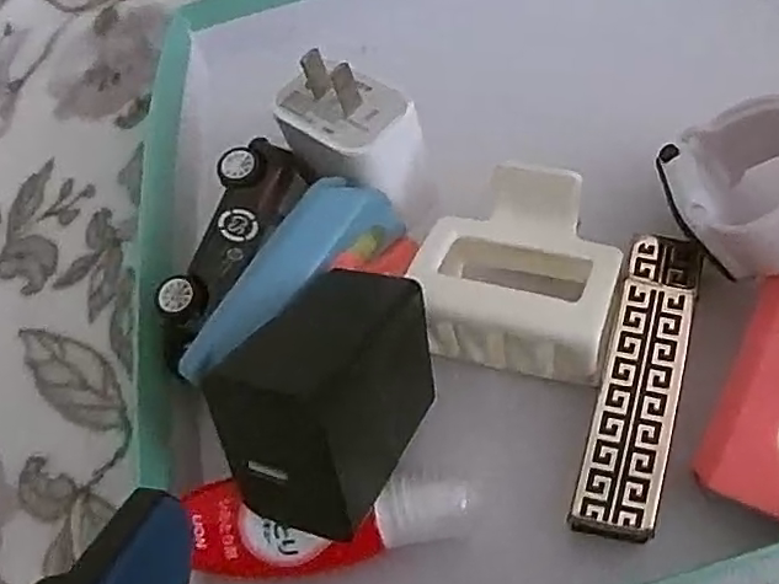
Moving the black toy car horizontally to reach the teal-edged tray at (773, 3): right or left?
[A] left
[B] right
B
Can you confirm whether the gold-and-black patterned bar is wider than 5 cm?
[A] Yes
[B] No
B
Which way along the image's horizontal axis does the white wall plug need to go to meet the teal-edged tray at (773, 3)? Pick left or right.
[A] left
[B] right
B
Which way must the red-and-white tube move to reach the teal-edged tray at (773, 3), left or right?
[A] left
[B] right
B
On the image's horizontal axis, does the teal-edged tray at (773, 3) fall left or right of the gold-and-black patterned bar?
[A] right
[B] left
A
